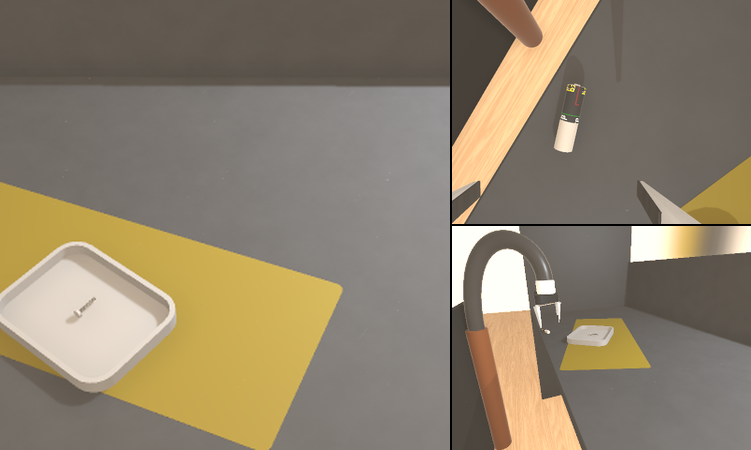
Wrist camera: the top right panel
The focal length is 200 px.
Report the point-to-point distance between the spot at 748,90 and the battery seen at 569,117. (in inches)
Answer: 5.8 inches
Distance from camera to the battery seen at 569,117: does it exceed 10 inches?
Answer: no
How far back from the lens is the spot at 696,186 (inches)?
Answer: 6.9 inches
What is the depth value of the spot at 606,223 (inches)?
Answer: 6.7 inches
